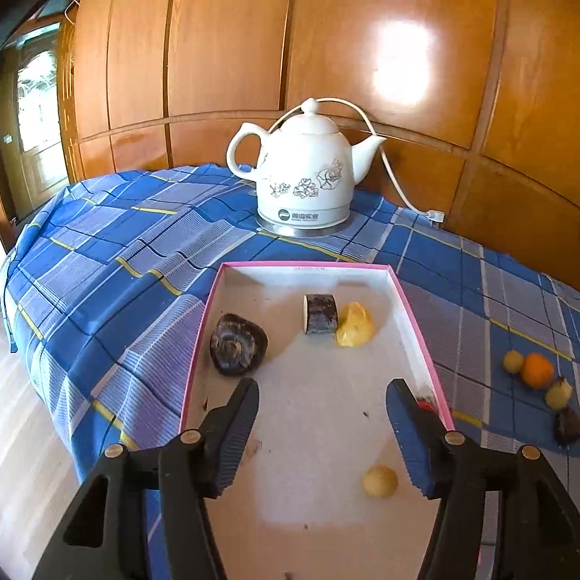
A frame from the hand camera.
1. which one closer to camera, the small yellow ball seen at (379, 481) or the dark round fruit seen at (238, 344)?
The small yellow ball.
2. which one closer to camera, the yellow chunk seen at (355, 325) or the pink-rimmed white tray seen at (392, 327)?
The yellow chunk.
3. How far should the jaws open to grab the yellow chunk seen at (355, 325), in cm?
About 3 cm.
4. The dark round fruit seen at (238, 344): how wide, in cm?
About 5 cm.
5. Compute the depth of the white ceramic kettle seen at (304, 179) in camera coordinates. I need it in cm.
About 33 cm.
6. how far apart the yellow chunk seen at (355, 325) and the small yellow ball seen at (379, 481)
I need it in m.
About 0.13 m.
